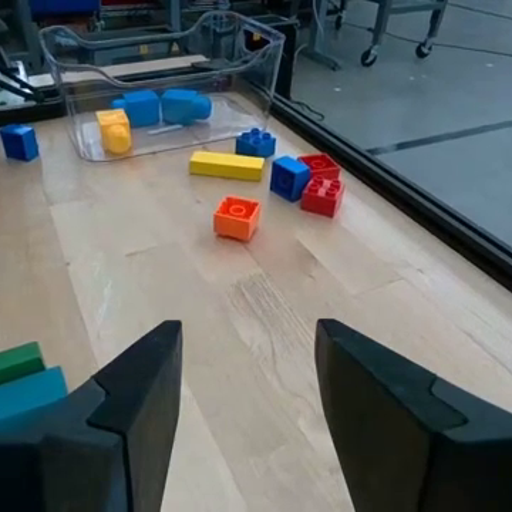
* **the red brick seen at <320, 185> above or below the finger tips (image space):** Above
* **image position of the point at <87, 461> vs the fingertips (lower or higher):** Lower
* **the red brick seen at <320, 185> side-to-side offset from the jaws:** Right by 9 centimeters
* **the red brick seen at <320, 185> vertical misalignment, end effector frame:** Down by 3 centimeters
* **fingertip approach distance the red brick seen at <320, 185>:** 32 centimeters
